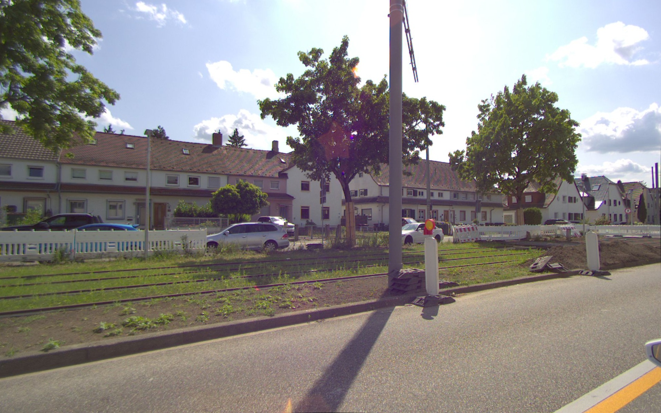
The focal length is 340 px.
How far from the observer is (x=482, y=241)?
840 inches

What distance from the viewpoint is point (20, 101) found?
13.7 metres

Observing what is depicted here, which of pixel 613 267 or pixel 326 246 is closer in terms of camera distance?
pixel 613 267

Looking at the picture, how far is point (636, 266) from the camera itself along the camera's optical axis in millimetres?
10947

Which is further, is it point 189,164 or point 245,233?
point 189,164

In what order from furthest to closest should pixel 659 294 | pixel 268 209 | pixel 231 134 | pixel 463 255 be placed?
pixel 231 134 → pixel 268 209 → pixel 463 255 → pixel 659 294

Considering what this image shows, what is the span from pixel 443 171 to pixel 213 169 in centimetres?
3474

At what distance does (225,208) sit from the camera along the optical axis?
2318 cm

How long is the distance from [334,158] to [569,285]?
11.9 m

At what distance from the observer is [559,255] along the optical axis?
10.9 metres

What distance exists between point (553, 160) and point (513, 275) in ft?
70.7

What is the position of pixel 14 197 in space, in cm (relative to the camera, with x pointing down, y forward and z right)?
(-83, 2436, -2290)

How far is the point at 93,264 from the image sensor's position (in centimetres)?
1076

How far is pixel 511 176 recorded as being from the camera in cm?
2540

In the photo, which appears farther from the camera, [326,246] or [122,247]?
[326,246]

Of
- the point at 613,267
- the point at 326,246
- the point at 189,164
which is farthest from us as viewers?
the point at 189,164

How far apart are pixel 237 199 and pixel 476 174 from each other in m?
17.1

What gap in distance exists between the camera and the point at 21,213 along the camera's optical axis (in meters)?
22.7

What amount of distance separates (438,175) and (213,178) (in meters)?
32.7

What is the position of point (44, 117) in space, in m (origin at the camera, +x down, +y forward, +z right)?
(-3.38, 13.04, -11.11)

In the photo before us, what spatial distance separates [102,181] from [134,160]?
2.98 m

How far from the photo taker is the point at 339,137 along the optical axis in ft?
54.5

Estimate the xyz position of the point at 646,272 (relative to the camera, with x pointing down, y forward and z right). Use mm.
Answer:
(1741, 9644, 8929)
